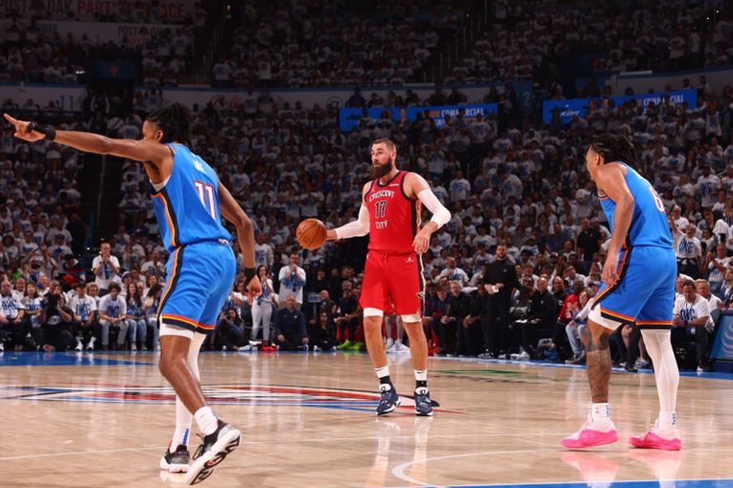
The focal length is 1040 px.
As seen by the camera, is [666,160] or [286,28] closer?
[666,160]

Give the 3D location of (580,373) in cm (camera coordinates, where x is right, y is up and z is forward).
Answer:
(308, -186, 1495)

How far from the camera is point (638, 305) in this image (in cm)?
702

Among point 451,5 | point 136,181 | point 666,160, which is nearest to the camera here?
point 666,160

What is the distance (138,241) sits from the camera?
79.9 feet

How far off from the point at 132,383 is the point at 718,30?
20.8 metres

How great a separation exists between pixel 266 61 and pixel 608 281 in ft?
88.0

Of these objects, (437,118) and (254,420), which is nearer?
(254,420)

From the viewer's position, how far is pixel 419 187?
9.31 metres

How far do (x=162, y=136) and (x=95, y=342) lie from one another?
15389 millimetres

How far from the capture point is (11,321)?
64.4 feet

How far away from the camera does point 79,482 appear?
542 centimetres

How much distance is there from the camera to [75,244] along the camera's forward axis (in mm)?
25828

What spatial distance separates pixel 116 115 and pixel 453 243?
40.4 feet

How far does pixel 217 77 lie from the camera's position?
106ft

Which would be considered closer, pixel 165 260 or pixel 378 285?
pixel 378 285

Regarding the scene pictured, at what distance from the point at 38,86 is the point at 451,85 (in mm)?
12096

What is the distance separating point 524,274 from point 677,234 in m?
2.94

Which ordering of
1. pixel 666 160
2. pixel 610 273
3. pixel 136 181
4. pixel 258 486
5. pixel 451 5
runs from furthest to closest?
pixel 451 5
pixel 136 181
pixel 666 160
pixel 610 273
pixel 258 486

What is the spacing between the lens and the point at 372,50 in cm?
3308

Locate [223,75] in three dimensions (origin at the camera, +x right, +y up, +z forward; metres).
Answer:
(-4.44, 5.22, 32.26)

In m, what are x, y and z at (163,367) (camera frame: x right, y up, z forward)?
(-1.10, -0.67, 5.63)

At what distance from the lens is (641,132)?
24.3 m
